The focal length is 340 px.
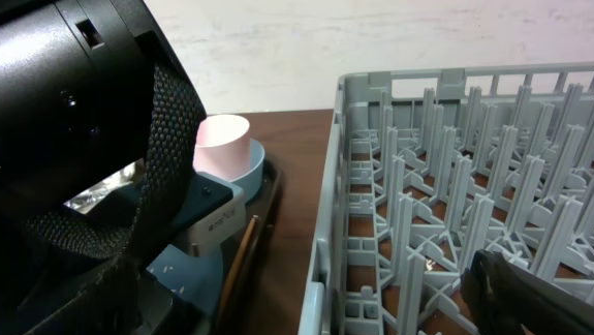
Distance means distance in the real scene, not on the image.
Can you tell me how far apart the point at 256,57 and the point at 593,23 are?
20.73 inches

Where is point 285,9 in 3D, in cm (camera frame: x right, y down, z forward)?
(-1.8, -25.3, 53.2)

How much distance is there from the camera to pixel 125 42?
88 mm

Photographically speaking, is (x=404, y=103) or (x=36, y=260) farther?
(x=404, y=103)

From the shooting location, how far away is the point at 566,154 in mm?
305

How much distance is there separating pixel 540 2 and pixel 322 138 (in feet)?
1.26

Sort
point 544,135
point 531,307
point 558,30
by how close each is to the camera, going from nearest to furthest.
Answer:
point 531,307 < point 544,135 < point 558,30

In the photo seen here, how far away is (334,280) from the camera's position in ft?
0.70

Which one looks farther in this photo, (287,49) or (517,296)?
(287,49)

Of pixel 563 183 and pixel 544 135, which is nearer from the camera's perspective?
pixel 563 183

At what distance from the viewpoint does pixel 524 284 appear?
0.07m

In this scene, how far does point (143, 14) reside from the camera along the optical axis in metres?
0.09

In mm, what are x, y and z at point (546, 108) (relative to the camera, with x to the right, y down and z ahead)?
(272, -65, 360)

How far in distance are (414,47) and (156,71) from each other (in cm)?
53.3

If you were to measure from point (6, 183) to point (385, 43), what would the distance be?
1.803 feet

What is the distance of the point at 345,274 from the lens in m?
0.27

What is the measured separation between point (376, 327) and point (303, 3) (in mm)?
474

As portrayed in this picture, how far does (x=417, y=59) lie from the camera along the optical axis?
551 millimetres

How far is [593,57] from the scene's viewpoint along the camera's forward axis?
52.3cm

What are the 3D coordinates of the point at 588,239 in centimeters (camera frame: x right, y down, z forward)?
(24.7, 6.1, 28.3)

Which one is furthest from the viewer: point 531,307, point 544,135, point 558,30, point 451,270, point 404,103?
point 558,30

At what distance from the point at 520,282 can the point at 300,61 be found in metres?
0.54

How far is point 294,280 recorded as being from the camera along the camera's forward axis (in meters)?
0.30
